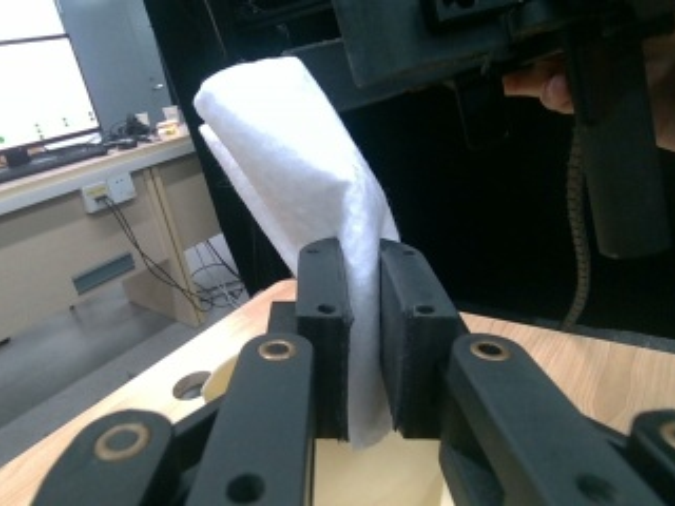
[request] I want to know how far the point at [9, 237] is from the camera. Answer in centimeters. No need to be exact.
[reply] 127 centimeters
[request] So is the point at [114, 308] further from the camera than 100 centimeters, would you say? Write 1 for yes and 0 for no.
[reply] 1
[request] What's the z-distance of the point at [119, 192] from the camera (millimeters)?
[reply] 1491 millimeters
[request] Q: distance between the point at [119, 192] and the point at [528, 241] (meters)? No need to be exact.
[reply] 1.25 meters
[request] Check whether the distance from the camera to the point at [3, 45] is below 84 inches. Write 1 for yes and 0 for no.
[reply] 1
